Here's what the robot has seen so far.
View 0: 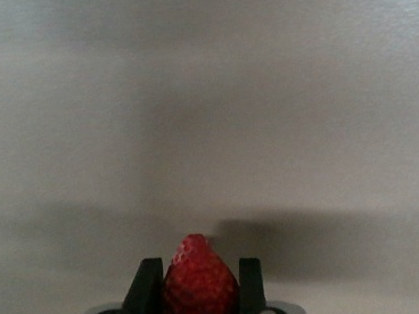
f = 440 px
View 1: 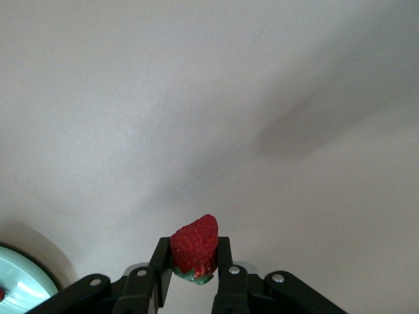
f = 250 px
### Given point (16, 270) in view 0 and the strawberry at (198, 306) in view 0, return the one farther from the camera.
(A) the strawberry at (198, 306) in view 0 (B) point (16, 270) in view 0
B

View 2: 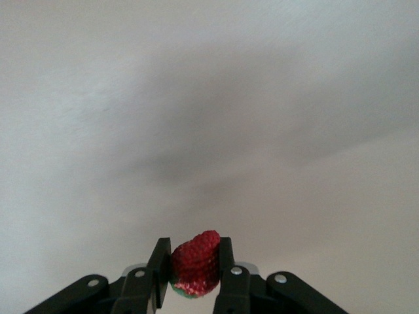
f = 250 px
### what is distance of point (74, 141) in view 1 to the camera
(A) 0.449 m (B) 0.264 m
B

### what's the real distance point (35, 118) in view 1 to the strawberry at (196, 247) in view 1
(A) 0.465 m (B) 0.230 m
B

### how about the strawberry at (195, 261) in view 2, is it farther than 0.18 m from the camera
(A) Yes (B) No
B

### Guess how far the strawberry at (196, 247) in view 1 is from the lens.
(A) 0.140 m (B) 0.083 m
A

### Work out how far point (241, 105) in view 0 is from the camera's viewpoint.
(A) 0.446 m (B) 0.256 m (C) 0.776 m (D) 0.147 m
D

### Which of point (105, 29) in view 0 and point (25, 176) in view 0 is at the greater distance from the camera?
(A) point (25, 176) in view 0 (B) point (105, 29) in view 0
A

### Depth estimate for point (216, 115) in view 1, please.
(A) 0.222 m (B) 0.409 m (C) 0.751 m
A

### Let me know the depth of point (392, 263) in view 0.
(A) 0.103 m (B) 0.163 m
B

